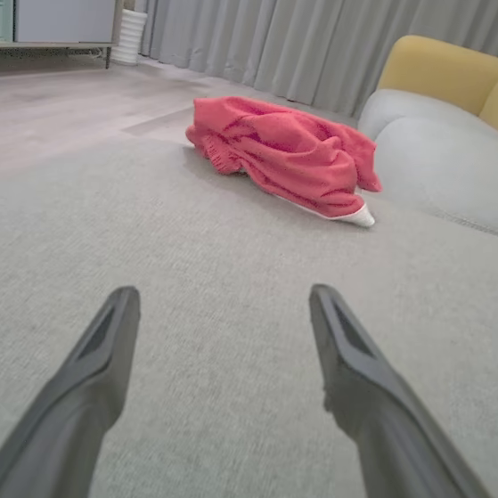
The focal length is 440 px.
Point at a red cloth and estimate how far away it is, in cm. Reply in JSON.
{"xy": [306, 155], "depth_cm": 36.6}
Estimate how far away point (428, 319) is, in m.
0.285
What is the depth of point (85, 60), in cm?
304.6
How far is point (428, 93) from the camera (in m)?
2.628
